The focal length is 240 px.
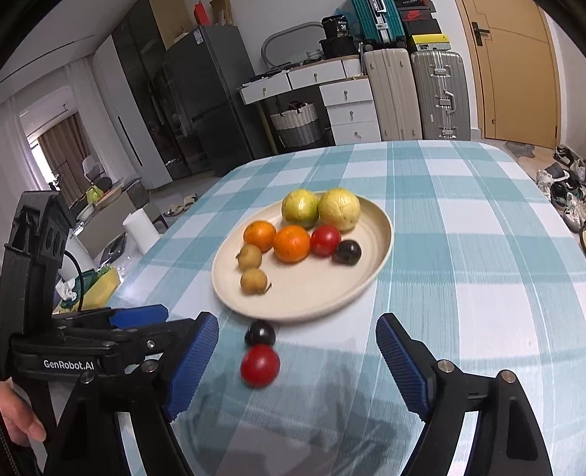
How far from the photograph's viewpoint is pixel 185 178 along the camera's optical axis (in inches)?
109.69

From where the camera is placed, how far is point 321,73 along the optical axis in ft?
4.516

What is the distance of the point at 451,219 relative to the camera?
0.243 m

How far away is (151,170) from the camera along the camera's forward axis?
2.732 m

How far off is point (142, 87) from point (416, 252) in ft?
9.946

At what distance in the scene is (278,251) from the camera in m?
0.254

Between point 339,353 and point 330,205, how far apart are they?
15.1 cm

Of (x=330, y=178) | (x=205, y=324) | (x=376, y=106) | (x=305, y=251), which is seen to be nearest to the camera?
(x=205, y=324)

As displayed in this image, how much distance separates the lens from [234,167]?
2.166 m

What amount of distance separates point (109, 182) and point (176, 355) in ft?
7.125

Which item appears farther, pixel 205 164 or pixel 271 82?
pixel 205 164

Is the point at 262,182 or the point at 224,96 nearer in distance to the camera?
the point at 262,182

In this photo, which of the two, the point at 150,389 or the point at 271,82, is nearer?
the point at 150,389

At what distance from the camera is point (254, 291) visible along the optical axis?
23.1 centimetres

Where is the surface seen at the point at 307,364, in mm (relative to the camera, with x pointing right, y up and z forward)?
(11, -97, 167)

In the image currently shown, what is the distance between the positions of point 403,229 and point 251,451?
262mm

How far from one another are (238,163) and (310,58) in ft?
3.724

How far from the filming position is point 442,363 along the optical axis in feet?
0.224

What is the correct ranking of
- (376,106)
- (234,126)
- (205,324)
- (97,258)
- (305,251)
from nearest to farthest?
(205,324), (305,251), (97,258), (376,106), (234,126)

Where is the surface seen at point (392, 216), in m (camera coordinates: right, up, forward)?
(0.122, 0.027, 0.280)

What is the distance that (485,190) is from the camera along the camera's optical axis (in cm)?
26.5

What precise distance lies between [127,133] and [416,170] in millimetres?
3404

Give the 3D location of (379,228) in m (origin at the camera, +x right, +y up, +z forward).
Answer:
(0.093, 0.011, 0.249)
